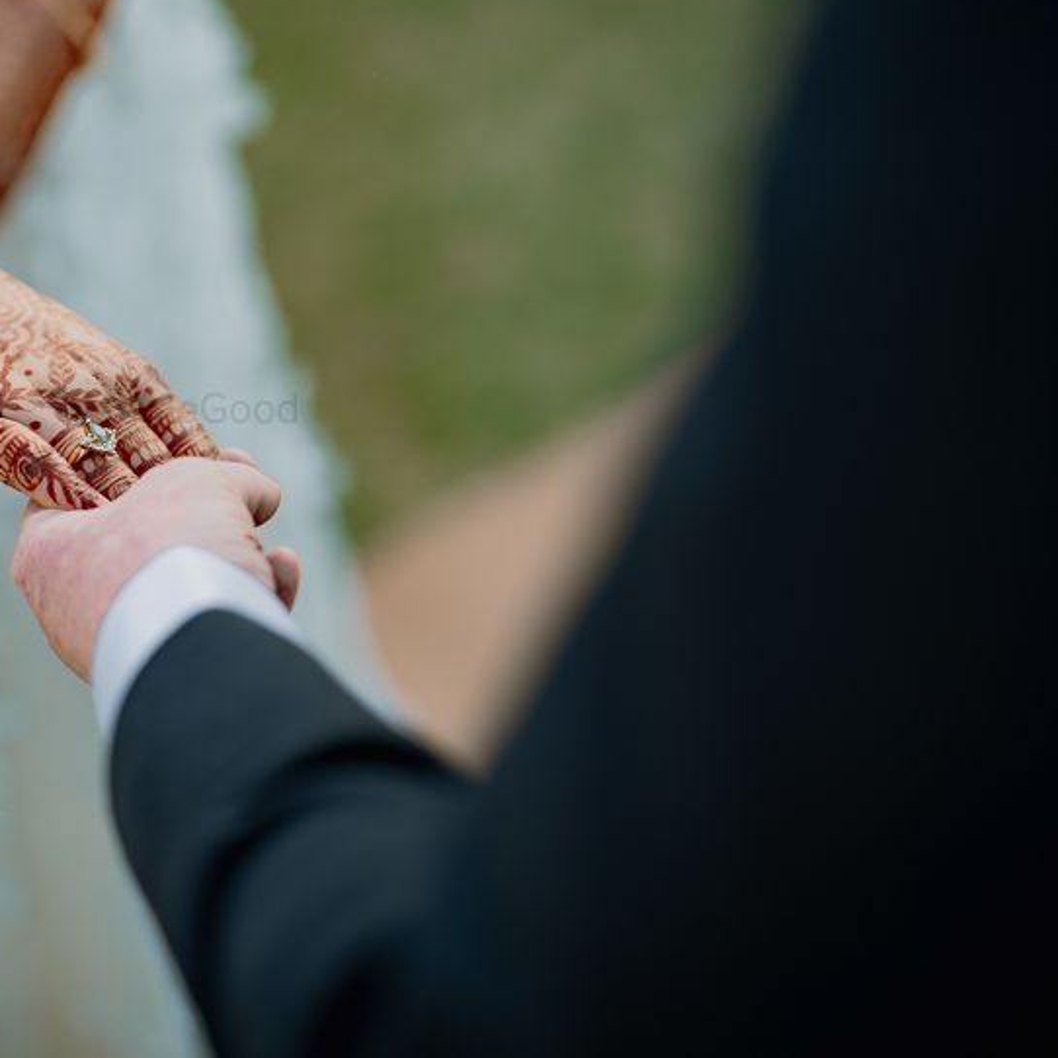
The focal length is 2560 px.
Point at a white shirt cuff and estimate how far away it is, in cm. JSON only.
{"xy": [166, 613], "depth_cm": 90.0}
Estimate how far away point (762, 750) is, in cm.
68.9
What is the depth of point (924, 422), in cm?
67.0
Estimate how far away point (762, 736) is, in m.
0.688
